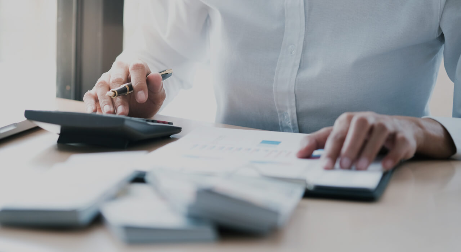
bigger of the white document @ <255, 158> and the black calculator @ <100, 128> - The white document
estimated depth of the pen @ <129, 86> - 32.6 inches
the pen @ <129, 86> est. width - 0.5 inches
